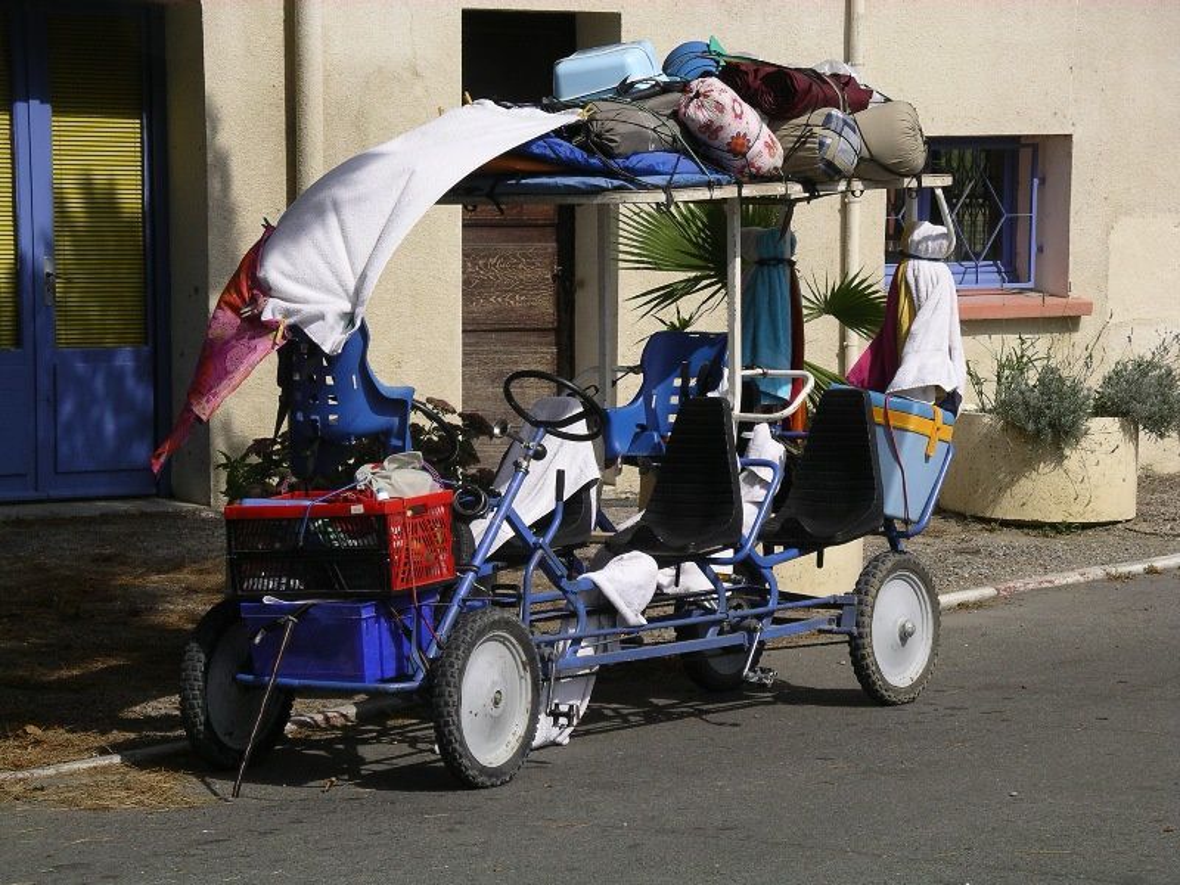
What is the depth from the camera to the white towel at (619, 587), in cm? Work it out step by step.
Opposite edges: (597, 569), (646, 623)
Actual size parallel to the image plane ≈ 25.9 cm
Size in the image = √((646 − 597)² + (623 − 569)²) = 73 px
Focal length ≈ 3700 px
Depth = focal length × actual size / size in the image = 3700 × 25.9 / 73 = 1312.7 cm
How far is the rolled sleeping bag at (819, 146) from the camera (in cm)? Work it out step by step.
Opposite edges: (780, 144), (863, 144)
Actual size parallel to the image plane ≈ 31.6 cm
Size in the image = 863 − 780 = 83 px
Depth = focal length × actual size / size in the image = 3700 × 31.6 / 83 = 1408.7 cm
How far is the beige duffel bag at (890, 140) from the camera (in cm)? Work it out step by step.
Opposite edges: (890, 100), (890, 181)
Actual size parallel to the image plane ≈ 32.2 cm
Size in the image = 181 − 100 = 81 px
Depth = focal length × actual size / size in the image = 3700 × 32.2 / 81 = 1470.9 cm
